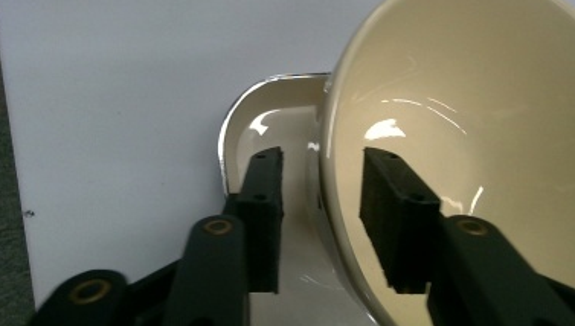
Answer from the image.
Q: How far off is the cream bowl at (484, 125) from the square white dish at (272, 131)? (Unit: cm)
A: 9.4 cm
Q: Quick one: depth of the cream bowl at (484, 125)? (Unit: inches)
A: I'd estimate 5.8 in.
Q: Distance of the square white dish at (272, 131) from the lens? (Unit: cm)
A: Depth: 14.3 cm.
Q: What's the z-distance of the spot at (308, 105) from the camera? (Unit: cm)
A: Looks like 14.9 cm.
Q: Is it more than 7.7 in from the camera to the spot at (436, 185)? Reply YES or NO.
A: NO
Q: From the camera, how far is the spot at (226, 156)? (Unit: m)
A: It's roughly 0.129 m from the lens.
